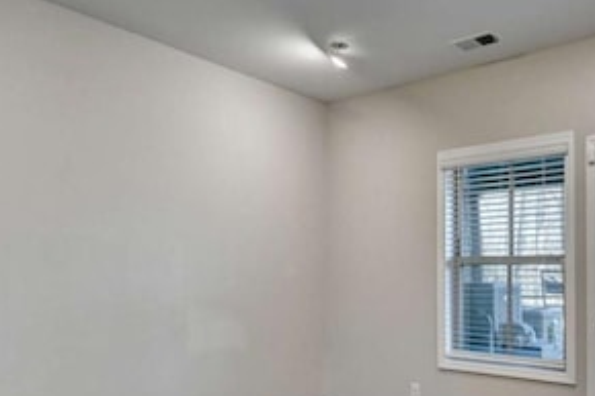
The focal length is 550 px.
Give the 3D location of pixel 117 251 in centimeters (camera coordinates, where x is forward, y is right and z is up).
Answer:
(359, -104, -35)

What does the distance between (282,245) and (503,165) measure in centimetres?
184

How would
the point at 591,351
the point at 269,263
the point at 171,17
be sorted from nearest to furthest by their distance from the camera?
the point at 591,351 < the point at 171,17 < the point at 269,263

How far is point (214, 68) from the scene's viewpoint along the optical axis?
4223 millimetres

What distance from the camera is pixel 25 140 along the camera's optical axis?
11.0 feet

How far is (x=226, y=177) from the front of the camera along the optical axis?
4189 millimetres

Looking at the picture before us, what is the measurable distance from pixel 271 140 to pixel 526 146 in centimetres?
197

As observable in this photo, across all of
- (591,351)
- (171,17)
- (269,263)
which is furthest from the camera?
(269,263)

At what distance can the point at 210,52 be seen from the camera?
13.3ft

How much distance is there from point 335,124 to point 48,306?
263cm

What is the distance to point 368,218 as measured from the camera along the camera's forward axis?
4.53 meters

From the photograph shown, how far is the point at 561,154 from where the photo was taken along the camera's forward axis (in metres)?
3.38

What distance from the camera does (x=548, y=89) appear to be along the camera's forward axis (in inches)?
138

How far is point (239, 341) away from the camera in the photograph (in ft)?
13.5

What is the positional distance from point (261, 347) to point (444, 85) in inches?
95.6

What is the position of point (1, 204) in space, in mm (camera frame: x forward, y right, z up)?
(3218, -1478, -64)

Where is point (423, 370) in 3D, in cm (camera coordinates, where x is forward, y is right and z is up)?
(395, 96, -131)

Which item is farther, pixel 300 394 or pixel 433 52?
pixel 300 394

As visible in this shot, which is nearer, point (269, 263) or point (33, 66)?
point (33, 66)

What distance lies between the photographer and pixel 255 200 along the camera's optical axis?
4359mm

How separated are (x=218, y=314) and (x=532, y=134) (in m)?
2.51

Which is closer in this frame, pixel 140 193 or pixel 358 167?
pixel 140 193

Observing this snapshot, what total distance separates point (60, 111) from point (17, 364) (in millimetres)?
1395
